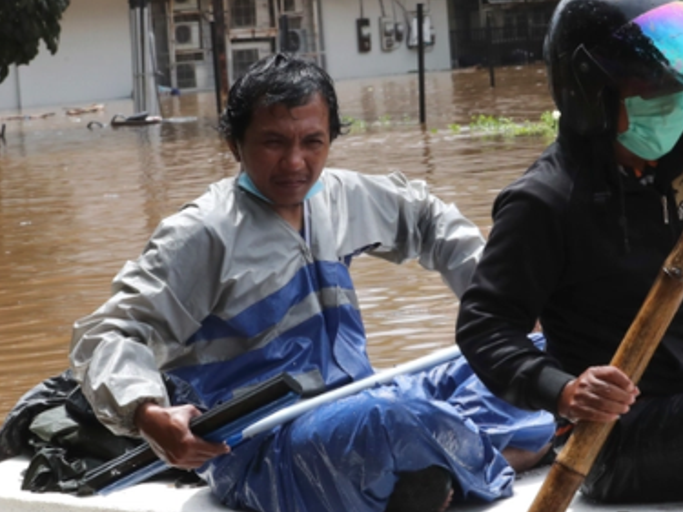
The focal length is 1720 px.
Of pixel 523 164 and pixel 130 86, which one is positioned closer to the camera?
pixel 523 164

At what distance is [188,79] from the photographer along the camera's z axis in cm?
5041

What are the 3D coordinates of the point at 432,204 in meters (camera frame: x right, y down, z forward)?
(0.25, -0.14, 4.66)

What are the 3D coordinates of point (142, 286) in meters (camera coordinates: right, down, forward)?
(-0.48, 0.08, 4.19)

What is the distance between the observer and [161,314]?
420 cm

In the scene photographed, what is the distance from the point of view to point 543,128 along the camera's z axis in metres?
21.4

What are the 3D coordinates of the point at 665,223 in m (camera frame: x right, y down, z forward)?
(0.73, -0.07, 3.85)

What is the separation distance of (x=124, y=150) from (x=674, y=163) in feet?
70.3

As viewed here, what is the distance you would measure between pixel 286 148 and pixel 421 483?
91 cm

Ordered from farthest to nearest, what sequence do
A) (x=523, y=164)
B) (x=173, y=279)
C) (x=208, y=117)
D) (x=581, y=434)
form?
(x=208, y=117) → (x=523, y=164) → (x=173, y=279) → (x=581, y=434)

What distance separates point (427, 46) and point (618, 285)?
48039 millimetres

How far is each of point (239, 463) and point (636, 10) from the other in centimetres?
149

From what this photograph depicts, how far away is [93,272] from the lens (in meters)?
11.3

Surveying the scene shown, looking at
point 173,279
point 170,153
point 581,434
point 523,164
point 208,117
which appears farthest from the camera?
point 208,117

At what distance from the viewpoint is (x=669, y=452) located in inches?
148

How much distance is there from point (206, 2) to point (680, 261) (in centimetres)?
4734

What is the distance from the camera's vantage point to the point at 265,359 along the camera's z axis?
4.33 metres

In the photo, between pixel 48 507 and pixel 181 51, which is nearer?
pixel 48 507

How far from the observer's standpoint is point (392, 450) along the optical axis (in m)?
4.04

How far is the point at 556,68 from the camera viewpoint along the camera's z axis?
387 cm

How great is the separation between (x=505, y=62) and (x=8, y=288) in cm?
4198

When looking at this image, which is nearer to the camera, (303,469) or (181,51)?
(303,469)

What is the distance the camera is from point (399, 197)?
15.2ft
